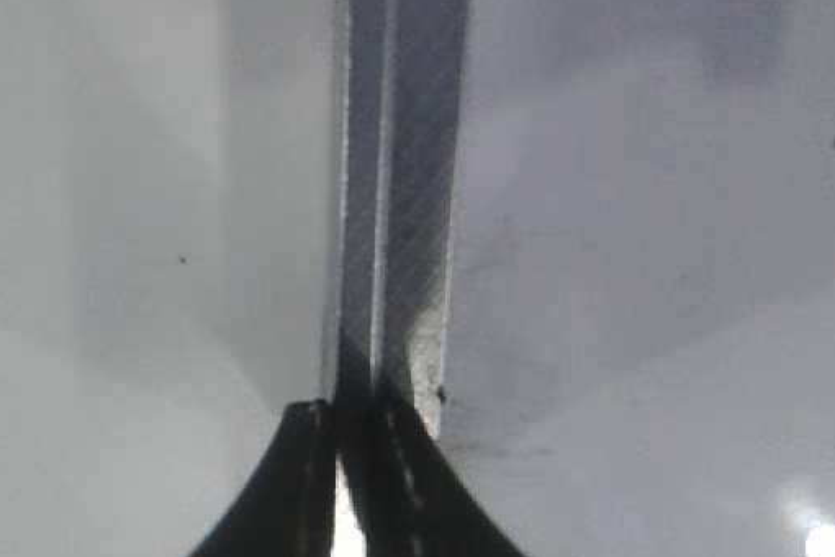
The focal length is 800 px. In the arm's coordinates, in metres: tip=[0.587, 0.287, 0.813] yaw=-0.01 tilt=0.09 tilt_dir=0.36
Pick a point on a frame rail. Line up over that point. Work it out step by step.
Frame rail: pixel (411, 131)
Going straight down, the gripper lands at: (349, 460)
Offset right in the image ~ 0.007 m
Offset up in the image ~ 0.052 m
Image right, in the arm's axes = (cos(yaw), sin(yaw)) = (cos(-0.01), sin(-0.01)) = (1.000, -0.010)
Image up, in the arm's axes = (-sin(yaw), cos(yaw)) = (0.010, 1.000)
Move = offset right * image right + offset up * image up = 0.007 * (1.000, -0.010) + 0.052 * (0.010, 1.000) = (0.008, 0.052) m
Goal = tip + move = (0.587, 0.287) + (0.008, 0.052) = (0.595, 0.339) m
Length of the move = sqrt(0.008**2 + 0.052**2) = 0.053 m
Lined up already (within 0.02 m)? 0.053 >= 0.02, so no
